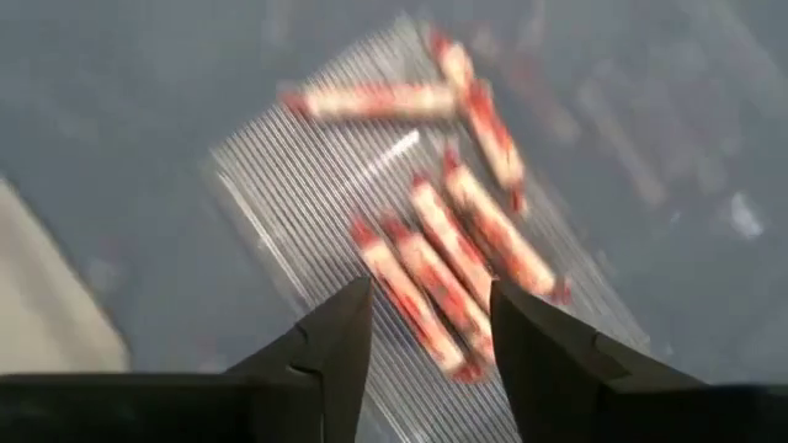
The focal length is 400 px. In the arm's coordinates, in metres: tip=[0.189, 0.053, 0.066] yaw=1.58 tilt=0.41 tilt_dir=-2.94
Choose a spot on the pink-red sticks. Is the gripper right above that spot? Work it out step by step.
Pink-red sticks: pixel (458, 251)
Spot straight below the gripper: (433, 272)
Error right in the image ≈ 0.011 m
Error up in the image ≈ 0.009 m
Image right, in the arm's axes = (cos(yaw), sin(yaw)) = (cos(1.58), sin(1.58)) = (-0.009, 1.000)
Image up, in the arm's axes = (-sin(yaw), cos(yaw)) = (-1.000, -0.009)
Move = error right × image right + error up × image up = 0.011 × (-0.009, 1.000) + 0.009 × (-1.000, -0.009) = (-0.009, 0.011) m
Target = tip + move = (0.189, 0.053) + (-0.009, 0.011) = (0.180, 0.064) m
Distance to move = √((-0.009)² + 0.011²) = 0.014 m
Lined up (within 0.02 m)? 0.014 < 0.02, so yes
